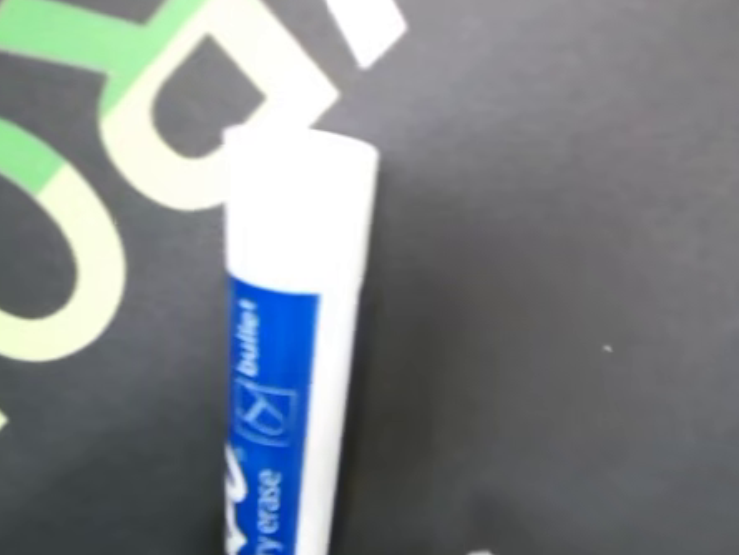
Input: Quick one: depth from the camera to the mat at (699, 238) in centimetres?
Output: 8.2 cm
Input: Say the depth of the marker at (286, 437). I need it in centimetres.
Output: 8.1 cm
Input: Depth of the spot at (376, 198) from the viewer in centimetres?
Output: 8.7 cm
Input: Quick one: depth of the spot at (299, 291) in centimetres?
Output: 7.3 cm
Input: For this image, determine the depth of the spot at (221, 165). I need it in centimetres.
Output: 8.9 cm
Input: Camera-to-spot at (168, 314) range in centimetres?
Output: 9.8 cm
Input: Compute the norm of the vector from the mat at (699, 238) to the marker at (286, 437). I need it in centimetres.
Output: 6.7 cm
